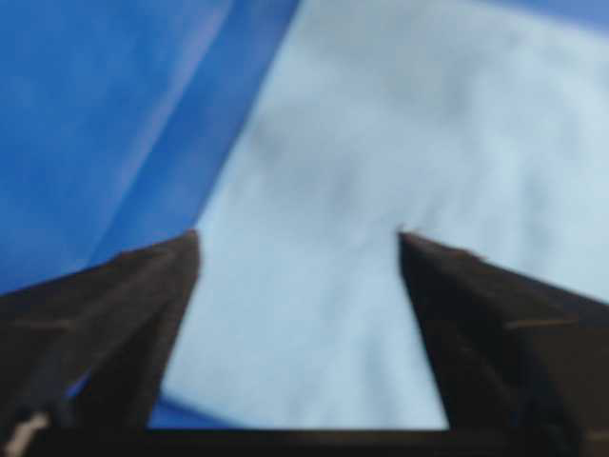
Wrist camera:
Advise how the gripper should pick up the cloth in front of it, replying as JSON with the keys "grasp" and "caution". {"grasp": "pinch an edge or a raised fold between the fingers", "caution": "lift slowly and avoid catching the surface underneath"}
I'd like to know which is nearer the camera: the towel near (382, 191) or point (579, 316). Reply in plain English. Should be point (579, 316).
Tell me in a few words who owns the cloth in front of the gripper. Can't tell from the photo.
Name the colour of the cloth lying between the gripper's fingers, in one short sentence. The cloth is a pale, whitish blue.
